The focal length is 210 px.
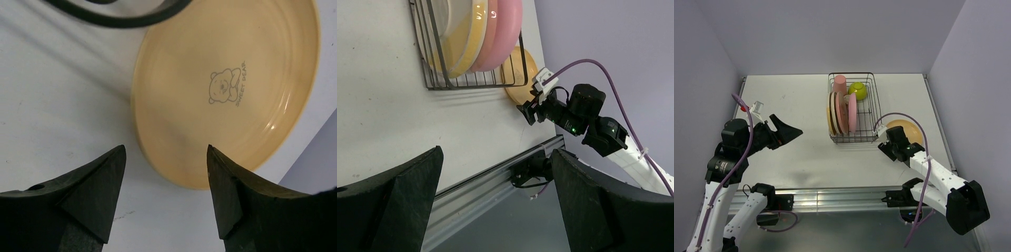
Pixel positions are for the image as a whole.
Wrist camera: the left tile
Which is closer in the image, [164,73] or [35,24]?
[35,24]

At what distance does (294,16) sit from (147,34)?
14.2 centimetres

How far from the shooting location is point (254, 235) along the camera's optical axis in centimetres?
6.4

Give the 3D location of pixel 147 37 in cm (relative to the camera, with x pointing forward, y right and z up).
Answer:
(14.1, -1.7, 6.0)

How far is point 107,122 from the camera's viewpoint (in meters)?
0.164

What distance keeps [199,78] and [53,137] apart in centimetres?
12.5

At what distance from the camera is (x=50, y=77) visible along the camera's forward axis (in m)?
0.135

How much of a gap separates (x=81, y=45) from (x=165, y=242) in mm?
244

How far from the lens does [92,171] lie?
95 millimetres

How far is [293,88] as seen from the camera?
0.741ft

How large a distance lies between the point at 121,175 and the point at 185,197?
0.418ft

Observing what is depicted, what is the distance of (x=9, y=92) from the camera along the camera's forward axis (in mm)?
128

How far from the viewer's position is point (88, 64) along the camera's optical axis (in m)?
0.142

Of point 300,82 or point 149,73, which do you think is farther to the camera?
point 300,82

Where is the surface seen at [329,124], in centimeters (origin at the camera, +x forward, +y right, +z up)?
(34.7, 26.6, 0.1)

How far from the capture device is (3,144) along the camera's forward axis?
0.138 meters

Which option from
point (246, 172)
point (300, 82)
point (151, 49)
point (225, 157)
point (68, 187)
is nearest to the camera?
point (68, 187)
